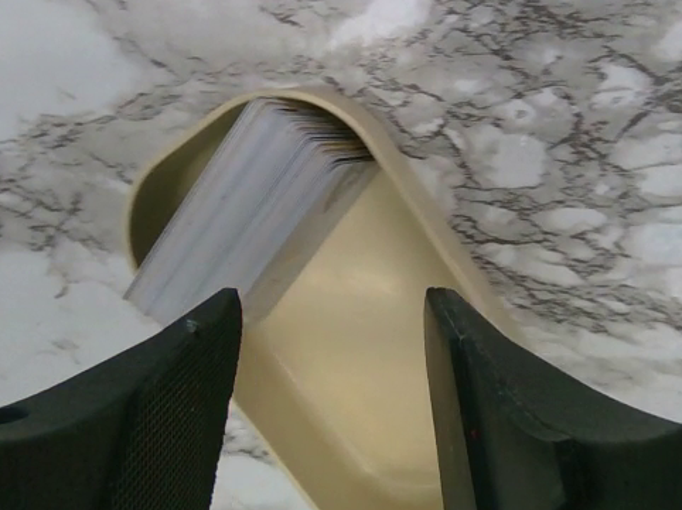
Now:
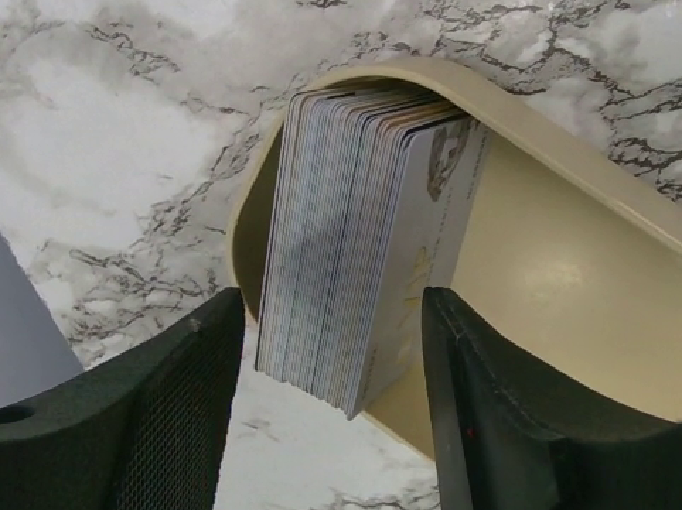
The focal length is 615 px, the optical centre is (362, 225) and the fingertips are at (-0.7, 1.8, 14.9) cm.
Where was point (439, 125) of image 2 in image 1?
[355, 161]
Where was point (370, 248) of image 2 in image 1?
[269, 235]
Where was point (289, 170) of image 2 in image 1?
[229, 151]
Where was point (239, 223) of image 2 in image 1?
[153, 173]
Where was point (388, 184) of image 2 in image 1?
[304, 193]
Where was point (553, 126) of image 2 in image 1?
[421, 187]
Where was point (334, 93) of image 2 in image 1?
[284, 106]
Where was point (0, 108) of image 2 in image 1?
out of view
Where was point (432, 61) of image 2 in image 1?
[356, 106]
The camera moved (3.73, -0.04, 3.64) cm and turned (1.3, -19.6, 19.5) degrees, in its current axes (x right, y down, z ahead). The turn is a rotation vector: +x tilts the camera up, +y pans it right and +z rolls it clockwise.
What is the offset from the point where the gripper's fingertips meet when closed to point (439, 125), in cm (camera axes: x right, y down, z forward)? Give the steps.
Same point in image 1: (355, 161)
Lens distortion: small
With the camera's turn undone = (355, 161) rotated by (-1.3, 19.6, -19.5) degrees = (548, 141)
Shift in x = 548 - 439 = 109 px
Pixels from centre = 548 - 362 = 186 px
Depth = (focal length · move right - pixels from centre · move ahead) / shift = (615 · 3.73 - 186 · 3.64) / 109 = (2293.95 - 677.04) / 109 = 1616.91 / 109 = 14.8 cm
Right of the camera = (x - centre x) · depth / focal length = (439 - 362) · 14.8 / 615 = 1.9 cm
Down from the camera = (y - centre y) · depth / focal length = (125 - 225) · 14.8 / 615 = -2.4 cm
Offset = (right, down, depth) - fingertips = (1.9, -2.4, 14.8) - (-0.7, 1.8, 14.9) = (2.6, -4.2, -0.1) cm
Is that point where the fingertips would close? no
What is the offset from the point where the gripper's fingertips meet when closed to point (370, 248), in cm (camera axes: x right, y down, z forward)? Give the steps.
Same point in image 1: (269, 235)
Lens distortion: small
With the camera's turn undone = (269, 235) rotated by (-1.3, 19.6, -19.5) degrees = (489, 244)
Shift in x = 489 - 370 = 119 px
Pixels from centre = 489 - 362 = 127 px
Depth = (focal length · move right - pixels from centre · move ahead) / shift = (615 · 3.73 - 127 · 3.64) / 119 = (2293.95 - 462.28) / 119 = 1831.67 / 119 = 15.4 cm
Right of the camera = (x - centre x) · depth / focal length = (370 - 362) · 15.4 / 615 = 0.2 cm
Down from the camera = (y - centre y) · depth / focal length = (248 - 225) · 15.4 / 615 = 0.6 cm
Offset = (right, down, depth) - fingertips = (0.2, 0.6, 15.4) - (-0.7, 1.8, 14.9) = (0.9, -1.2, 0.5) cm
Is that point where the fingertips would close? maybe
